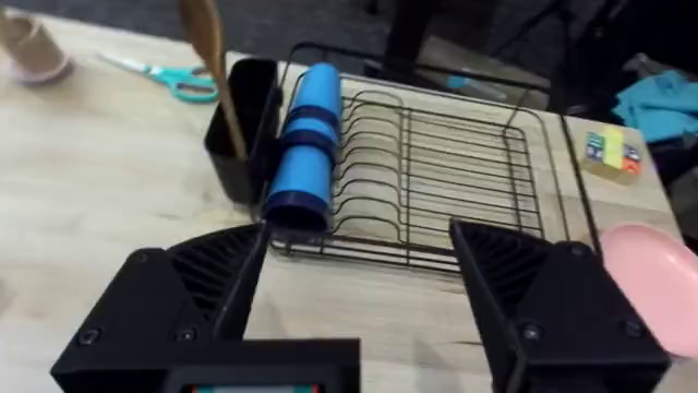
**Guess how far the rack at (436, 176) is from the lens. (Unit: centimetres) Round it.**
60 cm

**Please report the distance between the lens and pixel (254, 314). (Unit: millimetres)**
454 mm

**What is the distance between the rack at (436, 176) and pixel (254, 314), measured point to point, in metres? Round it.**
0.32 m

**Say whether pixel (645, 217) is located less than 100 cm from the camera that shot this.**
yes

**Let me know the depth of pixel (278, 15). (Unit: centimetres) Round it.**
223 cm

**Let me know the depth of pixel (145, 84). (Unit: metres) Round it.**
0.61 m

